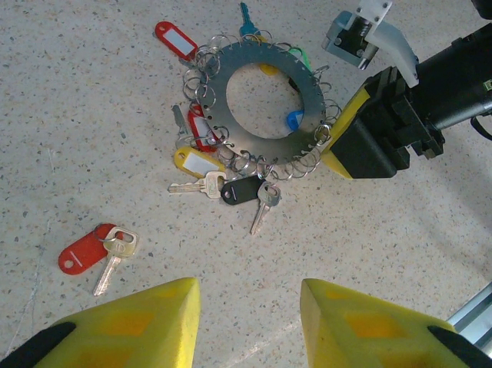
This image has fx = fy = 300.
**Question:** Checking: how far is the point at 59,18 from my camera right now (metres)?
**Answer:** 0.266 metres

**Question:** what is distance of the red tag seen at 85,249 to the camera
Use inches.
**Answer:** 8.9 inches

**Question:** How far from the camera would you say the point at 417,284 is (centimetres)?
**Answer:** 32.7 centimetres

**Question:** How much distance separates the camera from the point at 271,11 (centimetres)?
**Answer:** 35.3 centimetres

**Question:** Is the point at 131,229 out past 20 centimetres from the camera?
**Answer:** yes

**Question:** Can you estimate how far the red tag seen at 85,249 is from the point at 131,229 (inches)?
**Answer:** 1.4 inches

